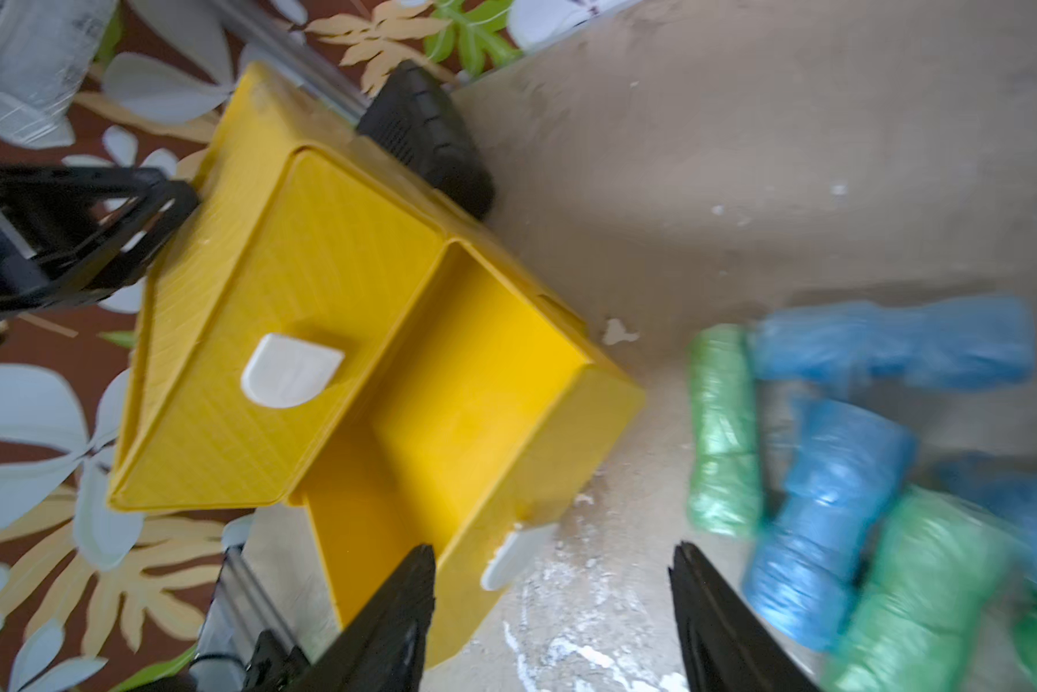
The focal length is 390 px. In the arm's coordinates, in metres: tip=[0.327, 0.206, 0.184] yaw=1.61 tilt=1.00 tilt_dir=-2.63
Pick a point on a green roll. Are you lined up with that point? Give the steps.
Green roll: at (727, 488)
Where the gripper would land if lowered straight down: (726, 536)
Offset right in the picture ≈ 0.012 m
Offset up in the picture ≈ 0.023 m
Picture right, in the arm's axes = (cos(yaw), sin(yaw)) = (cos(1.61), sin(1.61)) = (-0.039, 0.999)
Picture up, in the arm's axes = (-sin(yaw), cos(yaw)) = (-0.999, -0.039)
Move = offset right × picture right + offset up × picture up = 0.012 × (-0.039, 0.999) + 0.023 × (-0.999, -0.039) = (-0.023, 0.011) m
New position = tip + move = (0.327, 0.206) + (-0.023, 0.011) = (0.304, 0.217) m
Length of the move = √((-0.023)² + 0.011²) = 0.025 m
Lined up (within 0.02 m)? 0.025 ≥ 0.02, so no
